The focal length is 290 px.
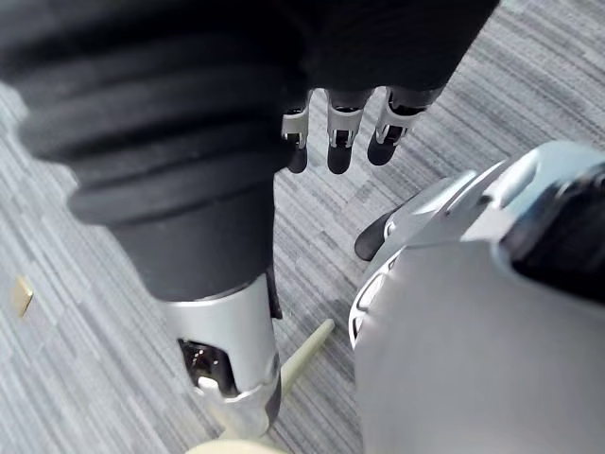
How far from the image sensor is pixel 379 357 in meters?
0.120

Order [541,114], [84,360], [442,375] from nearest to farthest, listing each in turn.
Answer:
[442,375] < [541,114] < [84,360]

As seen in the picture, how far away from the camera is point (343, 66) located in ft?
0.202

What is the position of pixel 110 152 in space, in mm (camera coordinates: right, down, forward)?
(-28, -13, 43)

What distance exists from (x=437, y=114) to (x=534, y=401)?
588 mm

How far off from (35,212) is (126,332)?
608 millimetres

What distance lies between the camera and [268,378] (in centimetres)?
7.6

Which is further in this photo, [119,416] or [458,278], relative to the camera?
[119,416]

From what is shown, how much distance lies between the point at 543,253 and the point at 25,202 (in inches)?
57.16

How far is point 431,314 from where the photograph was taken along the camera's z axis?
0.352 ft

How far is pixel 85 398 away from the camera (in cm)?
88.1

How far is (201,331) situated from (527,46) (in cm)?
70.5

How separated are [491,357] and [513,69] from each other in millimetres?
630

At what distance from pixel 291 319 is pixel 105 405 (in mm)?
676

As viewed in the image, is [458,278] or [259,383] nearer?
[259,383]

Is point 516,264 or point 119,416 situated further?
point 119,416

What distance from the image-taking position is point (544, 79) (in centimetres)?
48.5

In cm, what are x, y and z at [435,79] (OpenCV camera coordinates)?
(4.0, -4.5, 8.1)

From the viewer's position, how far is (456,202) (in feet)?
0.496

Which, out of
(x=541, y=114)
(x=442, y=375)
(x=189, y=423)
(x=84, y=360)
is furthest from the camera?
(x=84, y=360)

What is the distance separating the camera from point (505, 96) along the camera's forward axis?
506 mm

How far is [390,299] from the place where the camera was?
0.437 ft

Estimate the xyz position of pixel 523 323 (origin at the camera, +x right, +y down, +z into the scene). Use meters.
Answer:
(0.064, 0.024, 0.080)
